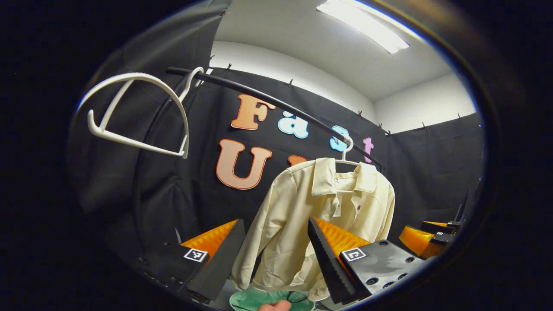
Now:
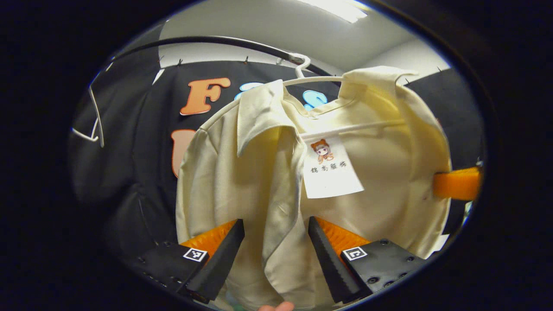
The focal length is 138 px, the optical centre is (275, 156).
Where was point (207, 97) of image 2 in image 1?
[255, 115]
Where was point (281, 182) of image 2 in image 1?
[327, 207]
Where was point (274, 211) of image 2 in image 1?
[323, 215]
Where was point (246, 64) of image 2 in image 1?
[289, 87]
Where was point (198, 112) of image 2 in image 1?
[247, 128]
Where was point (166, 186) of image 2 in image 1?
[203, 182]
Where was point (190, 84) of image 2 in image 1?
[240, 96]
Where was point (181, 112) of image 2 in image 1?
[232, 124]
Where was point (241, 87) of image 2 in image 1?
[284, 112]
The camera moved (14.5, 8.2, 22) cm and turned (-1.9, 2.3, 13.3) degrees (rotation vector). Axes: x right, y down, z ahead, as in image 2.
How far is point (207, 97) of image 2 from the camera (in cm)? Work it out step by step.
Match in image 1: (255, 115)
Lens distortion: too large to triangulate
Depth ~ 65.2 cm
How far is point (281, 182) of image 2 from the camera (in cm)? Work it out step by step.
Match in image 1: (327, 207)
Lens distortion: too large to triangulate
Depth ~ 11.1 cm
